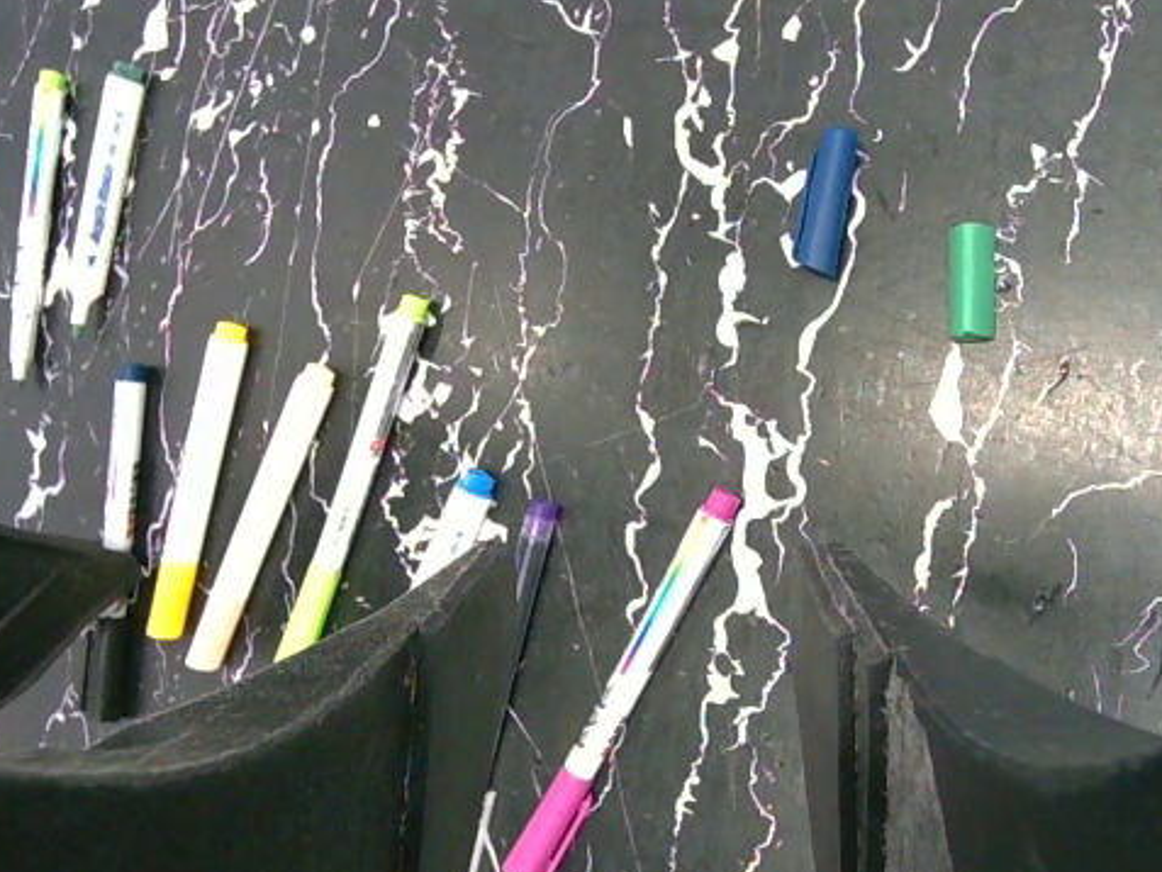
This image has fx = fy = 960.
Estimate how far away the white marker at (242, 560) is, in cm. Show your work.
Actual size ≈ 12.3 cm
Endpoints: (197, 671), (322, 366)
Size in the image = sqrt((322 - 197)^2 + (671 - 366)^2) = 330 px
Depth = focal length * actual size / size in the image = 960 * 12.3 / 330 = 35.8 cm
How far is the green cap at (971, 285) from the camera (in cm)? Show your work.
Actual size ≈ 3.2 cm
Endpoints: (971, 222), (971, 342)
Size in the image = 342 - 222 = 120 px
Depth = focal length * actual size / size in the image = 960 * 3.2 / 120 = 25.6 cm
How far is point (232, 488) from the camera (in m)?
0.36
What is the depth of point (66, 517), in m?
0.39
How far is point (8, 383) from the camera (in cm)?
40.7
